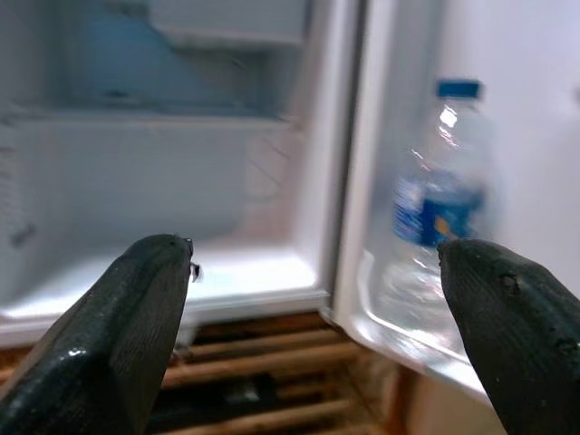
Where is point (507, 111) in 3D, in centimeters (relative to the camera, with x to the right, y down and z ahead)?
(14.0, -6.6, 23.4)

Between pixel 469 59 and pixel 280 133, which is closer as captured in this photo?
pixel 469 59

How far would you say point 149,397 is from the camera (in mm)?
74

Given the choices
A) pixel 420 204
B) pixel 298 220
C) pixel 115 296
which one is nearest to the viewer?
pixel 115 296

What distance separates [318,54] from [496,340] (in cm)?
38.6

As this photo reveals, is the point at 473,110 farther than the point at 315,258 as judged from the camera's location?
No

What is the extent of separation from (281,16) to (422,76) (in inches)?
8.75

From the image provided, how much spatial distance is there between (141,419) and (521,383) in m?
0.072

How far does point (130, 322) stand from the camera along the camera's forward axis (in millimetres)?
62

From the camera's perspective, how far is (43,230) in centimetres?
46.7

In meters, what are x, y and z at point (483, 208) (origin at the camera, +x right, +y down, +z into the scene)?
(0.133, -0.003, 0.252)

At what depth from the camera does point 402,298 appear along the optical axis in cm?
26.0

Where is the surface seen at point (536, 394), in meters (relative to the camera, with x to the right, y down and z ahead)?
(0.043, 0.032, 0.064)

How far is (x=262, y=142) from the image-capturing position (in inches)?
21.73

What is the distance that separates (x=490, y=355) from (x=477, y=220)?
7.70 inches

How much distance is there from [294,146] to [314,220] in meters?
0.113

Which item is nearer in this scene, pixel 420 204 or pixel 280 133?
pixel 420 204

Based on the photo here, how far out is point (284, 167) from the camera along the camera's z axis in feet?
1.790

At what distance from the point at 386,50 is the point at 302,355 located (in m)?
0.302

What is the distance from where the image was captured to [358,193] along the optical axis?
11.04 inches

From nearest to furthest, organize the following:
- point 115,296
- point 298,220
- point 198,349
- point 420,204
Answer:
point 115,296 → point 420,204 → point 198,349 → point 298,220

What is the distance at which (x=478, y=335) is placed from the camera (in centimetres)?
8.1

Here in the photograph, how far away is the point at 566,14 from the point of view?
0.205 metres
